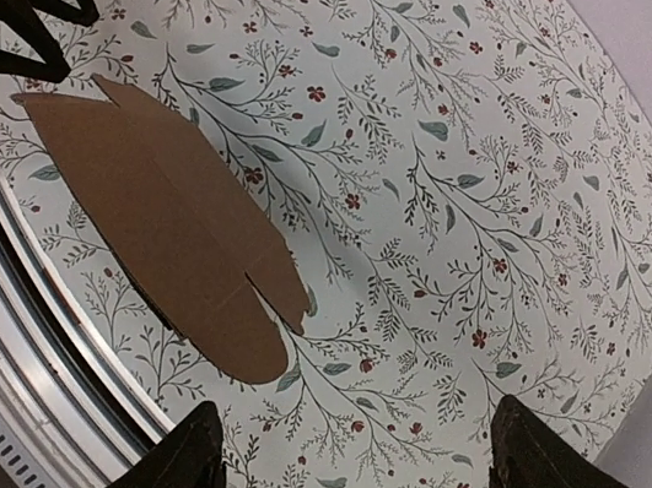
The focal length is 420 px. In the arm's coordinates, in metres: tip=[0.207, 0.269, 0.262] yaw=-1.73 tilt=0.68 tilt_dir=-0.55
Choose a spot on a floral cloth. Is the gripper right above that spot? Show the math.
Floral cloth: at (461, 172)
Going straight down, the gripper lands at: (264, 328)
Error right in the picture ≈ 0.188 m
Error up in the picture ≈ 0.142 m
Picture right, in the arm's axes = (cos(yaw), sin(yaw)) = (cos(-1.73), sin(-1.73)) = (-0.159, -0.987)
Picture up, in the arm's axes = (-sin(yaw), cos(yaw)) = (0.987, -0.159)
Move = error right × picture right + error up × picture up = 0.188 × (-0.159, -0.987) + 0.142 × (0.987, -0.159) = (0.110, -0.208) m
Goal = tip + move = (0.207, 0.269) + (0.110, -0.208) = (0.317, 0.061) m
Distance to move = √(0.110² + (-0.208)²) = 0.235 m
Lined up (within 0.02 m)? 0.235 ≥ 0.02, so no
